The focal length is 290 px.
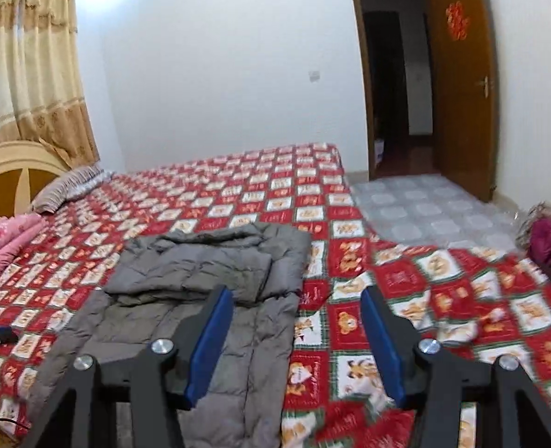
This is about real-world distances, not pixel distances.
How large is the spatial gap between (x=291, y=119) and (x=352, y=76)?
2.205ft

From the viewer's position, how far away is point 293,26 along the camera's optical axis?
200.4cm

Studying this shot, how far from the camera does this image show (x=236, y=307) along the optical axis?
0.48 m

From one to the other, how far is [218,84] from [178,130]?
1.839ft

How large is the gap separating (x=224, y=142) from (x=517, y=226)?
8.233ft

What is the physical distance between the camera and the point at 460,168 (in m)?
2.19

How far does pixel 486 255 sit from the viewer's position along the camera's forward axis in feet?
1.53

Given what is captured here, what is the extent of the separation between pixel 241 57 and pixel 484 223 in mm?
2347

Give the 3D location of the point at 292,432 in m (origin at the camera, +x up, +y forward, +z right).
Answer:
(-0.242, 0.266, 0.016)

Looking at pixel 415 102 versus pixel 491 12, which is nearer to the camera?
pixel 491 12

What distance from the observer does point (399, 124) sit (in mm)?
3708

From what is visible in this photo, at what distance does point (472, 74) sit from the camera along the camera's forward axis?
162.6 cm

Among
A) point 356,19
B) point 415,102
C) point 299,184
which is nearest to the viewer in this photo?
point 299,184

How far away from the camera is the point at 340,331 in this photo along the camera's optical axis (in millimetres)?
401

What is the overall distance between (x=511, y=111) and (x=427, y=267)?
187.8cm

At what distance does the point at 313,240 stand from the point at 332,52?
6.904ft

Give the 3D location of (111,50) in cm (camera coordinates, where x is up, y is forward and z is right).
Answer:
(167.4, 208.1, -164.5)

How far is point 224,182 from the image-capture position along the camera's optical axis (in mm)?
1209

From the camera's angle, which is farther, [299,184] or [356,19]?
[356,19]

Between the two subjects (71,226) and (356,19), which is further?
(356,19)

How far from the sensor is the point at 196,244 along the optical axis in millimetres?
687

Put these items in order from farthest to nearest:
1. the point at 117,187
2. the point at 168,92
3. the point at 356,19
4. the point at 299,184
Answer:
the point at 168,92 → the point at 356,19 → the point at 117,187 → the point at 299,184

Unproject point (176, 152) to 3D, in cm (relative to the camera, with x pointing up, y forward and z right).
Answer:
(66.9, 253.2, -94.3)
